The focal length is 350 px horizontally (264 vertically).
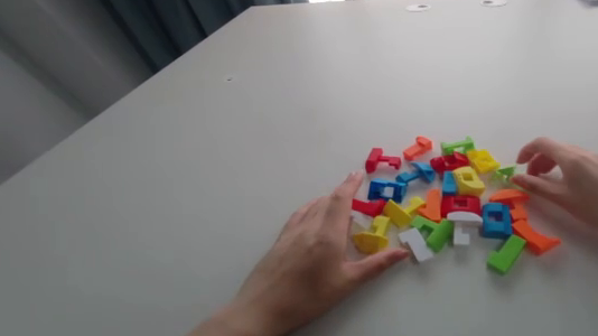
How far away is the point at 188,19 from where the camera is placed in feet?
4.189

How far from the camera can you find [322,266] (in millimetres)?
299

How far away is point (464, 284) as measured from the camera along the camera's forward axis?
284 mm

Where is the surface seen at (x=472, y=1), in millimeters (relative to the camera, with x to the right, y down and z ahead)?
(417, -554, 719)

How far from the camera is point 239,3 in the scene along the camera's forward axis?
4.048ft

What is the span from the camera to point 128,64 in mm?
1436

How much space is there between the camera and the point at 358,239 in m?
0.340

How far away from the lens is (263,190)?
2.445ft

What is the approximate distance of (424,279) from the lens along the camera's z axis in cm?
29.8

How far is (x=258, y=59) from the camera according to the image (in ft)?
2.361

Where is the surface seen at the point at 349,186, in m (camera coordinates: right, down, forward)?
(0.046, 0.022, 0.338)

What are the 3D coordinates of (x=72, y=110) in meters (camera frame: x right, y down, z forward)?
(-0.815, -0.320, 1.637)
